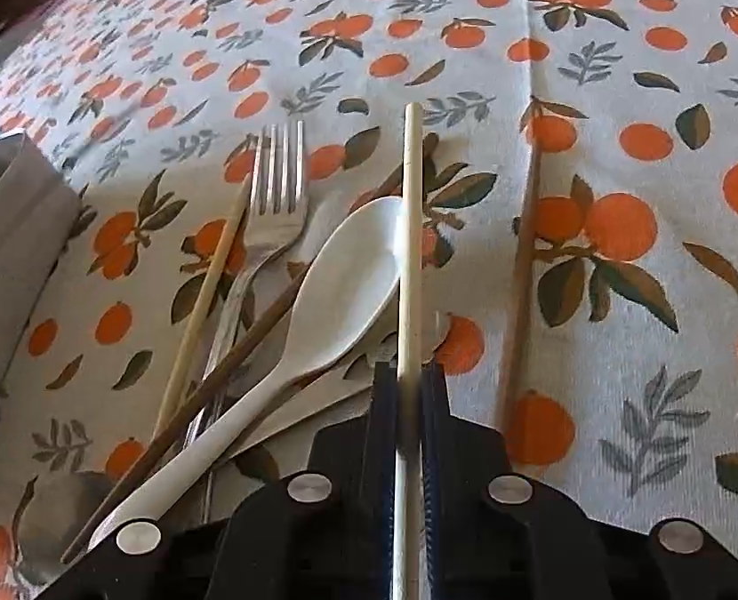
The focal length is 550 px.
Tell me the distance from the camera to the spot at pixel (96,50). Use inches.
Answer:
17.4 inches.
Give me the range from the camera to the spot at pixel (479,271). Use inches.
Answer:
6.8 inches.
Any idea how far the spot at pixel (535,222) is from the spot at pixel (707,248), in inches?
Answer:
2.3 inches.
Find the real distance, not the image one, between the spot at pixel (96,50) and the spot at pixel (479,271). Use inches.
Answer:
18.3 inches.
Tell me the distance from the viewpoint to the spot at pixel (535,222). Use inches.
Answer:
7.0 inches.
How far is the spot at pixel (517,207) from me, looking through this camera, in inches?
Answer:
7.2 inches.
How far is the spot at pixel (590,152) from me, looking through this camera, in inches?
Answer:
7.3 inches.
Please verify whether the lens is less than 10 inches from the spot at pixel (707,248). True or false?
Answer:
True.
